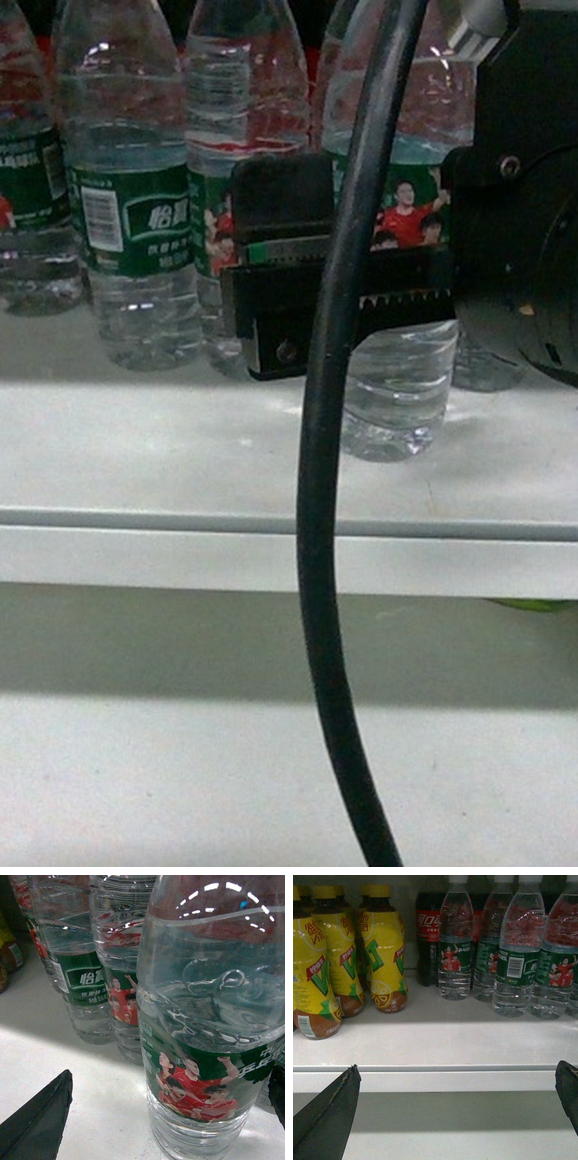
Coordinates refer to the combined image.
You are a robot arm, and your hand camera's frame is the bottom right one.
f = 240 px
How far from the camera would you say the red label at (x=428, y=934) is in centimeters? No need to be exact.
47cm.

Point (x=476, y=1144) or point (x=483, y=1061): which one is farther away from the camera?
Point (x=476, y=1144).

camera to point (x=345, y=928) longer than camera to point (x=533, y=998)? Reply YES or NO.
NO.

Give the 3D distance separating point (x=483, y=1061) and the red label at (x=428, y=934). [centimeters] No need to be exact.
28cm.

